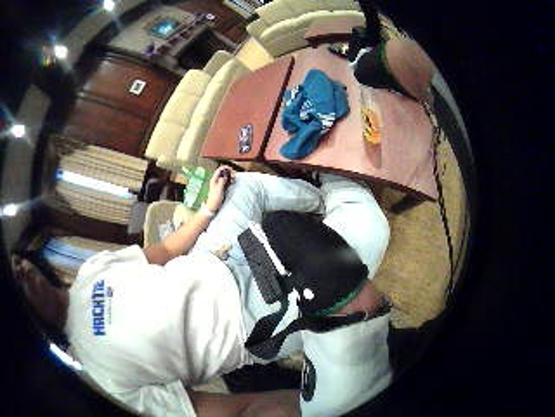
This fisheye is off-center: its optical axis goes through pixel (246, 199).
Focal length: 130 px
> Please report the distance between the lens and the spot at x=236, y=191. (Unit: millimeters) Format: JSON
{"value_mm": 537}
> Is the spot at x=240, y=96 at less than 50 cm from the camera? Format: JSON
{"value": false}
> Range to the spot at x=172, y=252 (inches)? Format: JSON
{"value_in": 18.6}
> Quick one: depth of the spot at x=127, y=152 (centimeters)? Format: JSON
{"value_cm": 237.1}
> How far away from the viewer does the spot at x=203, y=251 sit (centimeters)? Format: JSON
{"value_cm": 44.9}
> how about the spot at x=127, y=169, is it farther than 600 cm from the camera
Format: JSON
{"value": false}
